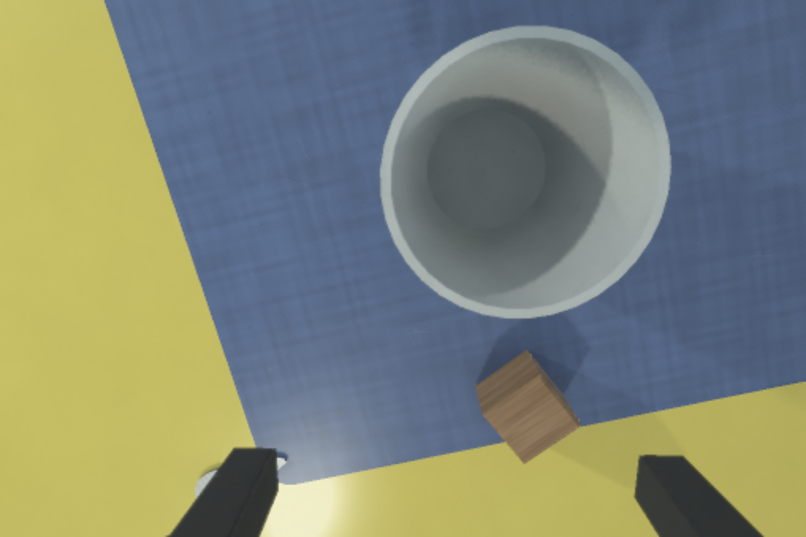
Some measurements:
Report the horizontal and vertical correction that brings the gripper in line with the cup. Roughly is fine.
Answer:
Roughly 4 cm to the right and 7 cm up.
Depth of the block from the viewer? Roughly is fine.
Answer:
Roughly 23 cm.
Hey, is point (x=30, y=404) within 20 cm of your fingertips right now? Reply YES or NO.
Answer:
NO.
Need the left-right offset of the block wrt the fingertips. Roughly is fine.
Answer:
Probably 4 cm to the right.
